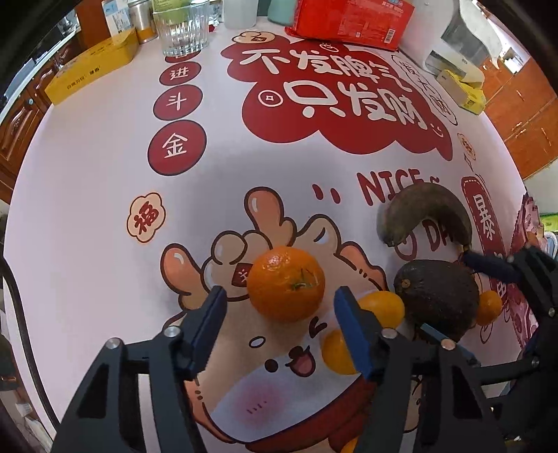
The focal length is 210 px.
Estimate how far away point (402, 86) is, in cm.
24.7
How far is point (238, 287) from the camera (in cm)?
13.7
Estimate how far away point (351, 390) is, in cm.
12.5
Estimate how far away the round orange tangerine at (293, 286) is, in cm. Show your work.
Physical size ≈ 4.2 cm
Opposite edges: (248, 274), (323, 295)
Size in the image = √((323 - 248)² + (295 - 274)²) = 78 px
Distance from the camera = focal length · physical size / size in the image = 210 · 4.2 / 78 = 11.3 cm
